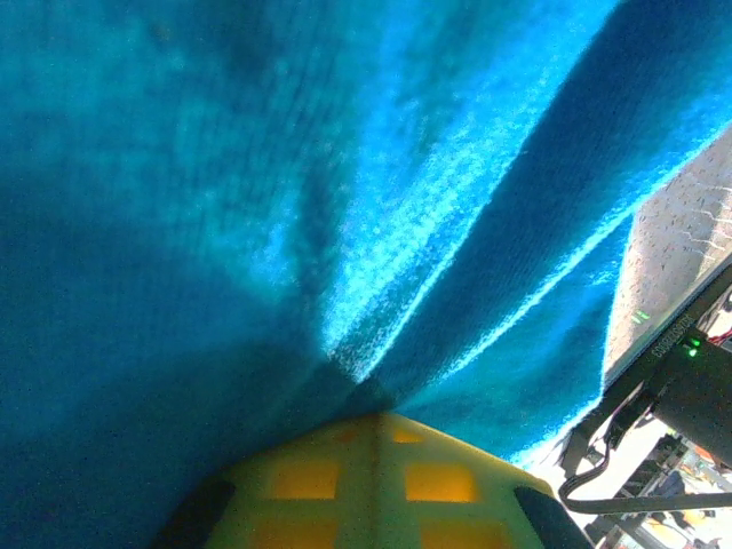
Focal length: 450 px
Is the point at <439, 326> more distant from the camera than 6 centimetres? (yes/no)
yes
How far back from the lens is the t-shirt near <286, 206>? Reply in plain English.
The distance from the camera to the t-shirt near <286, 206> comes out to 5.7 centimetres.
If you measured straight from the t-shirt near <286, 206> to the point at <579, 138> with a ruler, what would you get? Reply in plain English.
The t-shirt near <286, 206> and the point at <579, 138> are 5.2 centimetres apart.
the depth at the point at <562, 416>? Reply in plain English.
In this image, the depth of the point at <562, 416> is roughly 12.1 centimetres.
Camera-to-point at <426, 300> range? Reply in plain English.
The point at <426, 300> sits 8.1 centimetres from the camera.
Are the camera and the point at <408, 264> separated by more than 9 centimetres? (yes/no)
no
